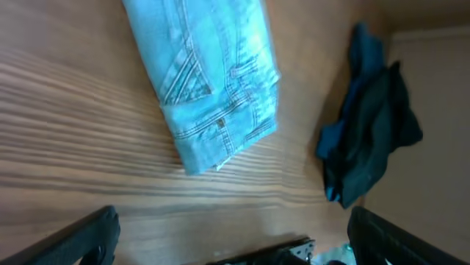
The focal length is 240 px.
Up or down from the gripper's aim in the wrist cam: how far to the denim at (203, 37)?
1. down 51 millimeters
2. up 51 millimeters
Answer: 2
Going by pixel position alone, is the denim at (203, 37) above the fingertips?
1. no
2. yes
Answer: 2
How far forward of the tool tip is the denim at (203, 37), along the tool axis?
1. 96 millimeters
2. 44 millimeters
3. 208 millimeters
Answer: 3
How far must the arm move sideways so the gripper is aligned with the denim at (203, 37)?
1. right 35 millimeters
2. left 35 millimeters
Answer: 2
